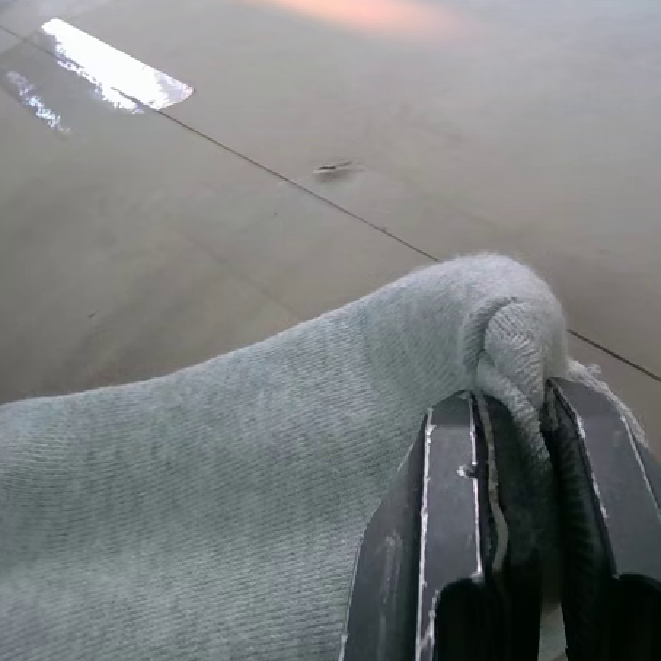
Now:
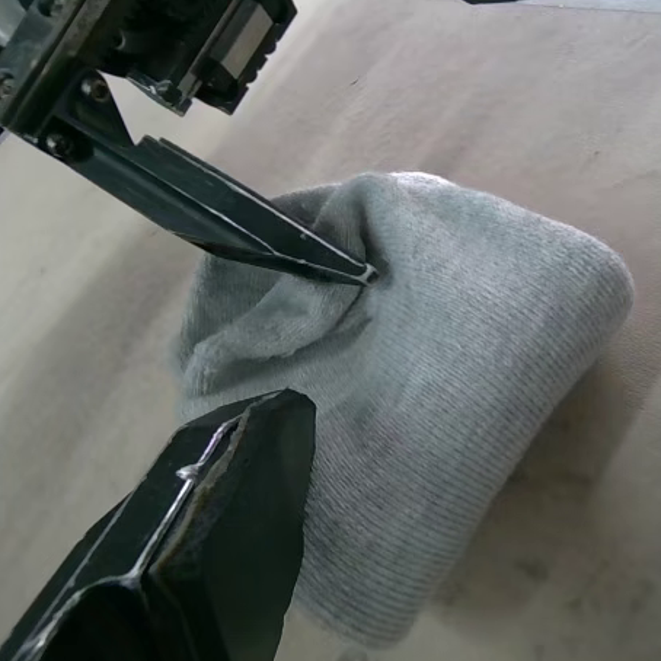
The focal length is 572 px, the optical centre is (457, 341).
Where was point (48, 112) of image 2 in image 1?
moved
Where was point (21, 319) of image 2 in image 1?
out of view
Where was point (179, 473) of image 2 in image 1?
on the gripper
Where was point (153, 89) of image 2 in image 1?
out of view
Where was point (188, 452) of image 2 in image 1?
on the gripper
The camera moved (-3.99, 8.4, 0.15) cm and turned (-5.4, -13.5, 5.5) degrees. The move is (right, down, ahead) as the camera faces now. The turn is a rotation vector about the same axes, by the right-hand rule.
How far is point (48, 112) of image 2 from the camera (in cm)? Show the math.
Same point in image 1: it moved, so can't triangulate
Estimated depth ≈ 11.6 cm
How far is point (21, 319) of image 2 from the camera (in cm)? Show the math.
Same point in image 1: out of view, so can't triangulate
Estimated depth ≈ 27.6 cm
